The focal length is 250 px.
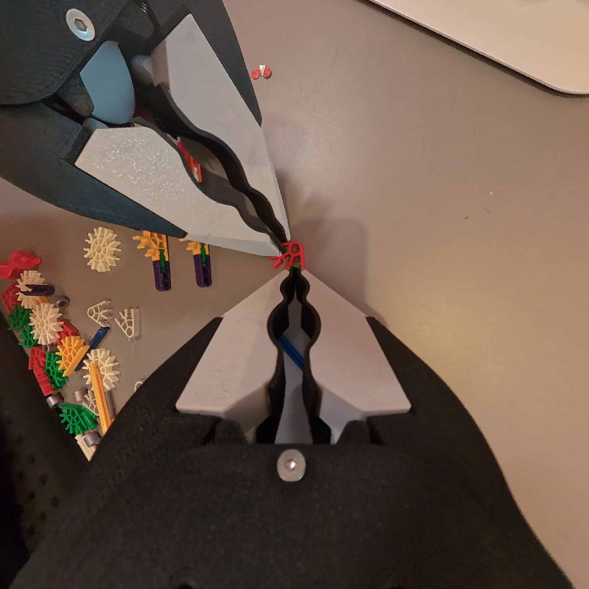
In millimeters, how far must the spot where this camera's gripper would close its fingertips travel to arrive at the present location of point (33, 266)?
271

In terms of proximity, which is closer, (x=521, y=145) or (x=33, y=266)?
(x=521, y=145)

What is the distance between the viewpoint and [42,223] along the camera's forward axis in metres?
0.244

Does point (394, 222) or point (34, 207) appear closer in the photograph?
point (394, 222)

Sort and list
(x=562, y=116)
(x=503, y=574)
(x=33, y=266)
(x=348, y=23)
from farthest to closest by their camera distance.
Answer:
(x=33, y=266)
(x=348, y=23)
(x=562, y=116)
(x=503, y=574)

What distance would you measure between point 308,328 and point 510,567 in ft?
0.262

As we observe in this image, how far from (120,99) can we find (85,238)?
0.598ft

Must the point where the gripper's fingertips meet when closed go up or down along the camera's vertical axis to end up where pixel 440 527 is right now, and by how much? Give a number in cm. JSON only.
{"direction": "down", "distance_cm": 5.4}

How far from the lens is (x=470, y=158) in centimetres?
13.3

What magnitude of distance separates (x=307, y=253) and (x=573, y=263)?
134 mm

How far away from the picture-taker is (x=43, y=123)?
0.069 metres

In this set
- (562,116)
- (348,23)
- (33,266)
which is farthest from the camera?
(33,266)

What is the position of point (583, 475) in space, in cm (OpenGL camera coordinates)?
(13.9, -8.7, -11.9)

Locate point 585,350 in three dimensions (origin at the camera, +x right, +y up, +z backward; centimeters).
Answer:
(14.0, -2.7, -11.9)

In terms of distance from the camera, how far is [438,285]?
0.138 metres

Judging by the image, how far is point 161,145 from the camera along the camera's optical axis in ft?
0.292

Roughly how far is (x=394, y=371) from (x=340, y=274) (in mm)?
89

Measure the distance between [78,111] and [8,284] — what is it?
0.307 m

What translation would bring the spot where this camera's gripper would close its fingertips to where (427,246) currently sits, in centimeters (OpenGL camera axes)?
(7.5, 1.2, 1.3)

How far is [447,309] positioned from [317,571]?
0.133m

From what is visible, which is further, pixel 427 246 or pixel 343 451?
pixel 427 246

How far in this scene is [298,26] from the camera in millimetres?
162

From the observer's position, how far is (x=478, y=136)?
13.2 centimetres

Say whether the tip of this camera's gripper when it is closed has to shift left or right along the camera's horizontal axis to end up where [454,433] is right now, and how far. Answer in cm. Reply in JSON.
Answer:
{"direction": "right", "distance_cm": 3.8}

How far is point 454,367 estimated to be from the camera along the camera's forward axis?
0.136 meters

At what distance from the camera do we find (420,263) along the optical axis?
0.141 metres

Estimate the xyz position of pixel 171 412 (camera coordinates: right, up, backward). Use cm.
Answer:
(-3.1, -3.0, -6.3)
